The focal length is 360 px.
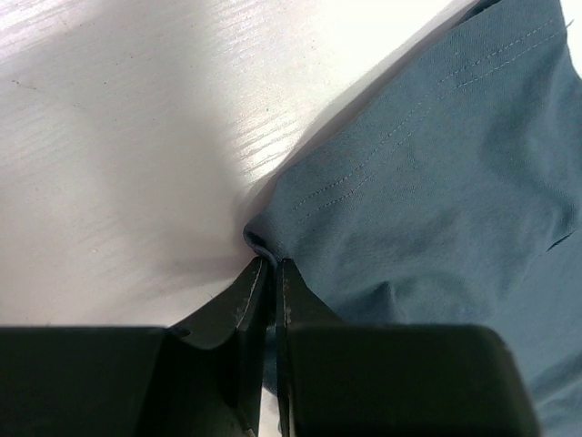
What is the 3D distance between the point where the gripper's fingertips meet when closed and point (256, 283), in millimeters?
40

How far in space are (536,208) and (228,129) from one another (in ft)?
0.508

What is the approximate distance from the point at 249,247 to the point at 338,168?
0.047m

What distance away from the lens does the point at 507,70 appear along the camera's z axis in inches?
5.33

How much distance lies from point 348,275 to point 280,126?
0.075 metres

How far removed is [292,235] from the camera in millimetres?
142

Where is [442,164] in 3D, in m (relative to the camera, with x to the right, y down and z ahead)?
(0.065, -0.025, 0.149)

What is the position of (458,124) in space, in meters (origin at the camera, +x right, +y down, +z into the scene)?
(0.069, -0.040, 0.142)

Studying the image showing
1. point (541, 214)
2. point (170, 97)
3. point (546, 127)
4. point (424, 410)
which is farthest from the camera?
point (541, 214)

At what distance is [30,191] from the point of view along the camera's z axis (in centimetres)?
10.9

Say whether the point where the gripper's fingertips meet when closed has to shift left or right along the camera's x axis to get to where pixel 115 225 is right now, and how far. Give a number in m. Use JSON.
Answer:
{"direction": "left", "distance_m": 0.054}

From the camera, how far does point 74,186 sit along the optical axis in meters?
0.112

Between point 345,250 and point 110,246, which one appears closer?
point 110,246

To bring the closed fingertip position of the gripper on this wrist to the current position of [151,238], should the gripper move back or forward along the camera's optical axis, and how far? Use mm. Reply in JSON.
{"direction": "back", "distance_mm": 20}

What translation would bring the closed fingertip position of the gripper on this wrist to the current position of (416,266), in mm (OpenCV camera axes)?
(66, 3, 18)

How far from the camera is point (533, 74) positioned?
138 mm

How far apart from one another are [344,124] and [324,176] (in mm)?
20

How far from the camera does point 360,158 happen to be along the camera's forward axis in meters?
0.135

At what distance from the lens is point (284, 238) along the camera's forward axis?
5.55 inches

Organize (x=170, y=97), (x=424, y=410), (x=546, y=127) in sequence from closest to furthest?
(x=424, y=410), (x=170, y=97), (x=546, y=127)

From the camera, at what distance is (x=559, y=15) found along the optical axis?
12.6cm

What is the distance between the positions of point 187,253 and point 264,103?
63 mm

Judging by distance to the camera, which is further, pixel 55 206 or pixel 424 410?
pixel 55 206

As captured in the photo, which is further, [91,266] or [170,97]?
[91,266]

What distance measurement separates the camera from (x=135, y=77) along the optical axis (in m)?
0.102

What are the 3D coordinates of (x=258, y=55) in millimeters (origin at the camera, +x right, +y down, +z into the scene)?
(-9, -52, 109)

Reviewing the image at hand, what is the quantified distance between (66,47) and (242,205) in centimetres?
7.0
